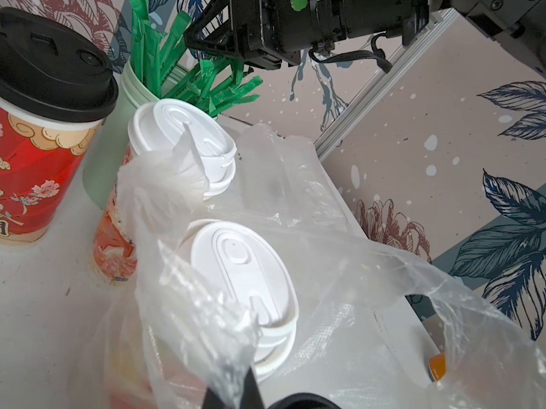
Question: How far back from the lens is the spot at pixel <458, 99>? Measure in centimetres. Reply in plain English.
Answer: From where the picture was taken, the spot at pixel <458, 99> is about 75.5 centimetres away.

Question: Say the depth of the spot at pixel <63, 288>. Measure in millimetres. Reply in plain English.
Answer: From where the picture was taken, the spot at pixel <63, 288> is about 269 millimetres away.

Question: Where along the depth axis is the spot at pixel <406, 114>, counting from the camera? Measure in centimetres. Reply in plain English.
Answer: Seen from the camera, the spot at pixel <406, 114> lies at a depth of 84.0 centimetres.

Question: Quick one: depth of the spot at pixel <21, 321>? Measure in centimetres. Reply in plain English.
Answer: The spot at pixel <21, 321> has a depth from the camera of 23.2 centimetres.

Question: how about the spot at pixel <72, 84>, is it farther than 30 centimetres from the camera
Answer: no

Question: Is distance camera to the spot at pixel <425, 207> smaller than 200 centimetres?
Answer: yes

